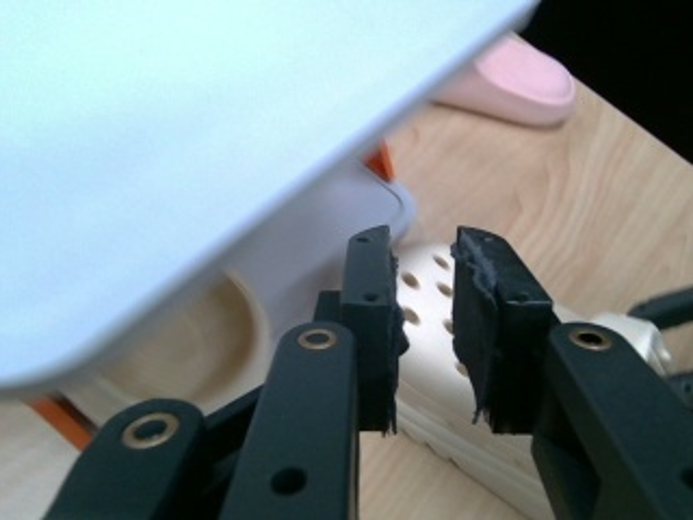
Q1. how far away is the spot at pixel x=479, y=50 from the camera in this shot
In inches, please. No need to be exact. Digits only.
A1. 7

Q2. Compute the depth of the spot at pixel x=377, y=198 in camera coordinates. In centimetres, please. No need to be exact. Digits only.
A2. 33

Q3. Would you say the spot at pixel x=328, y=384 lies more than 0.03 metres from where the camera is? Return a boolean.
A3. true

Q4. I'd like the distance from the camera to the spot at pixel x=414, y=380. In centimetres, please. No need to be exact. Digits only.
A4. 23

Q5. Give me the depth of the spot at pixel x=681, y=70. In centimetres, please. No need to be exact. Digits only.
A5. 63

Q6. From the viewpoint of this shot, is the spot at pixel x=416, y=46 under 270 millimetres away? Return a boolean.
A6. true

